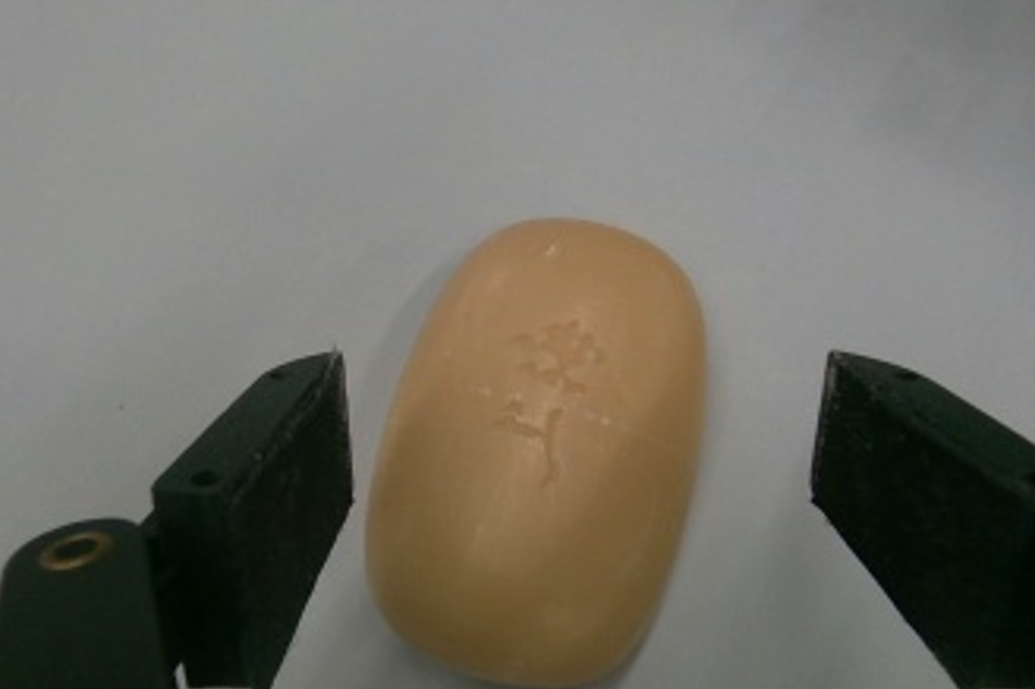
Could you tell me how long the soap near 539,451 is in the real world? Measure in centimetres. It's about 9.0 cm long.
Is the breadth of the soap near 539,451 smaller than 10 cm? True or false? True
